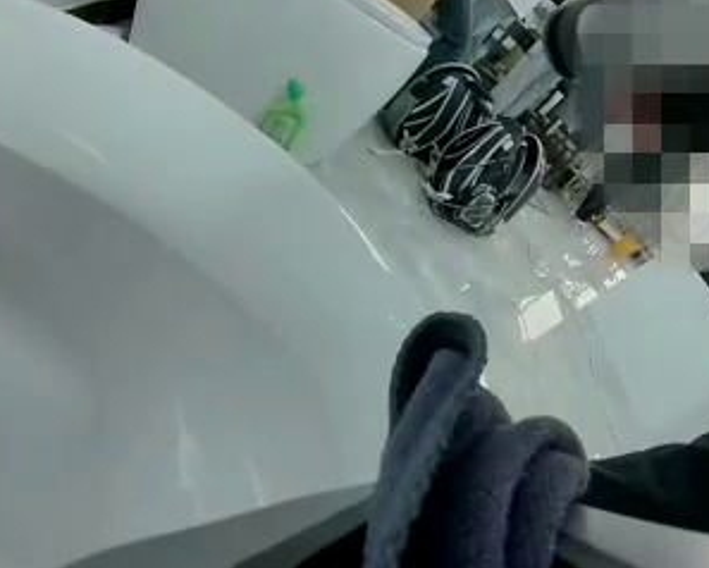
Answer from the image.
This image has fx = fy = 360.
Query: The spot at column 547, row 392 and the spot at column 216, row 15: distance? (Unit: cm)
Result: around 133cm
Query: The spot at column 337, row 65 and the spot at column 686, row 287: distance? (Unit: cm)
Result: around 178cm
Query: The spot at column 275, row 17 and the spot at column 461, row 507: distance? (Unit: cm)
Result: around 84cm
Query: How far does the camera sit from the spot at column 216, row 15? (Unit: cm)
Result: around 66cm
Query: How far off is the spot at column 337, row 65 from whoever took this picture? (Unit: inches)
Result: around 28in
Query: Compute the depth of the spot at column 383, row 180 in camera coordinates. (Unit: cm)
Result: around 121cm
